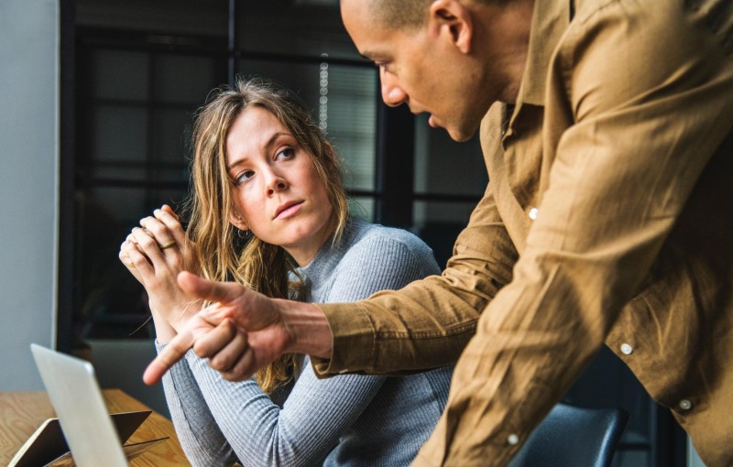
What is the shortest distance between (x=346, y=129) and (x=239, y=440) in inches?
92.7

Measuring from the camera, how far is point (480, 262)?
1298 mm

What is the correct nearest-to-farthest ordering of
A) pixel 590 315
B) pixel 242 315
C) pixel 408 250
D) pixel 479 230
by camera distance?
pixel 590 315 → pixel 242 315 → pixel 479 230 → pixel 408 250

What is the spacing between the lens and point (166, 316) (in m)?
1.62

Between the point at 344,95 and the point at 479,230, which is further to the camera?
the point at 344,95

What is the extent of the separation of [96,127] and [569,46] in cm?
292

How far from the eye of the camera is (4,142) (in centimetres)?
344

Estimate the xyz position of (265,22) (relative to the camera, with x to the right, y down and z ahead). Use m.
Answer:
(-0.41, -0.86, 3.60)

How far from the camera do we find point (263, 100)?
6.09ft

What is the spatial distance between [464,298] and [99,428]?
0.57 meters

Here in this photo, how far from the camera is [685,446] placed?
11.3 ft

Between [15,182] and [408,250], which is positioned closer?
[408,250]

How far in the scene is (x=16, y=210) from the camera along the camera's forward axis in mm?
3441

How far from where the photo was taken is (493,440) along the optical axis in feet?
2.61

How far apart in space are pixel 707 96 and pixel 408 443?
2.96ft

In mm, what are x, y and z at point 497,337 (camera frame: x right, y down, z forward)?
(120, 95, 808)

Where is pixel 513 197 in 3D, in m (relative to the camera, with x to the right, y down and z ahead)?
(0.20, -0.05, 1.22)

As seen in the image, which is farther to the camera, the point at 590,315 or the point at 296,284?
the point at 296,284

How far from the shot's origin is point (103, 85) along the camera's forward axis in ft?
11.5

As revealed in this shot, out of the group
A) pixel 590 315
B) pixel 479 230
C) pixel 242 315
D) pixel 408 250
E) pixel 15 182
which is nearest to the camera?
pixel 590 315

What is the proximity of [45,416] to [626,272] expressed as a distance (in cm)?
169

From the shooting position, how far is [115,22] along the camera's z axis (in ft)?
11.3

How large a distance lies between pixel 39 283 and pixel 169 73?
98 centimetres
